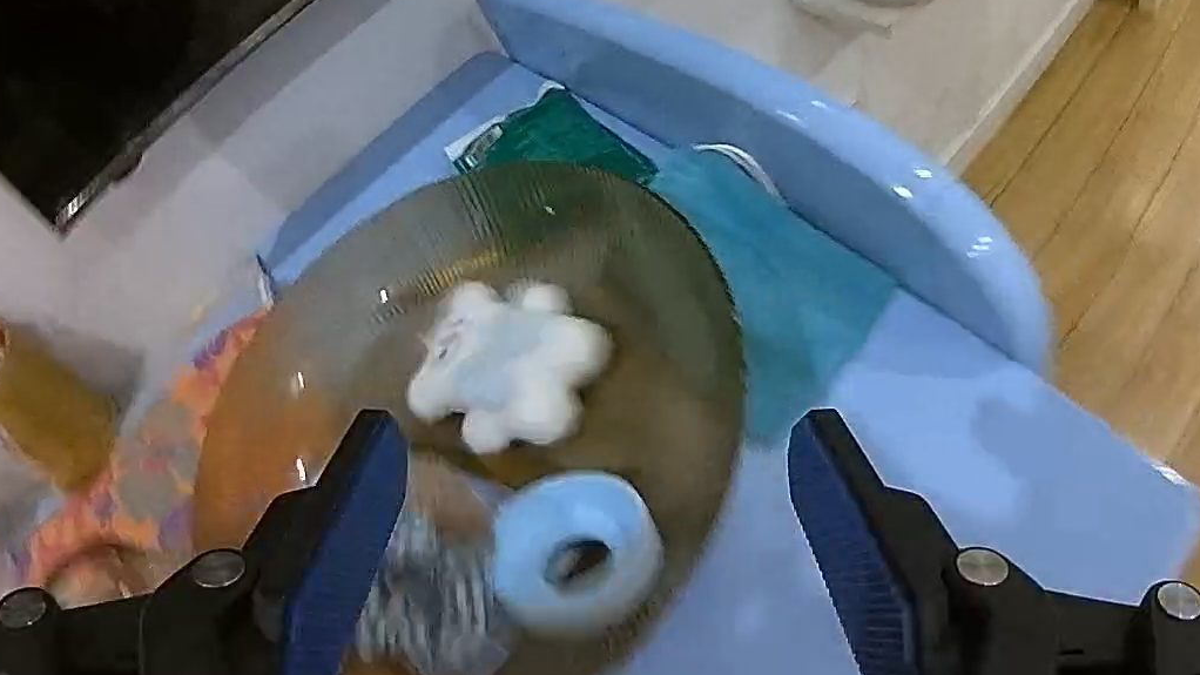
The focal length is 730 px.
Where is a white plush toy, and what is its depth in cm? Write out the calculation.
Position in the image: (516, 359)
Opposite edges: (469, 447), (547, 285)
Size in the image = √((547 - 469)² + (447 - 285)²) = 180 px
Real size ≈ 9.1 cm
Distance = focal length · real size / size in the image = 730 · 9.1 / 180 = 36.9 cm
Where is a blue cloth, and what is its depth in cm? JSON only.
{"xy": [809, 302], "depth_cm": 31.3}
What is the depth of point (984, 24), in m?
1.076
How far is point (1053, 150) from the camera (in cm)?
117.8
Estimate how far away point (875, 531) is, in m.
0.080
